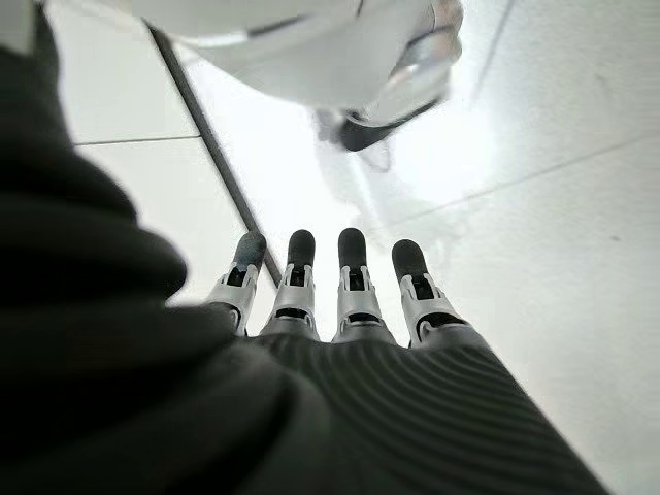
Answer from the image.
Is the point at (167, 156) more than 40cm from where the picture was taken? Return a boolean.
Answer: True
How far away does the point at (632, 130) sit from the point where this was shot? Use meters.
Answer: Looks like 0.490m.
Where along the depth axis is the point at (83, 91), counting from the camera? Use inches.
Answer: 15.9in.
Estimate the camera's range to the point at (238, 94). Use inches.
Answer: Close to 25.1in.
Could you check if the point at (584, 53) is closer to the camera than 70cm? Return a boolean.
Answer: True
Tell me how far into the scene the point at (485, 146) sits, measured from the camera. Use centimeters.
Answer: 54.7cm from the camera.
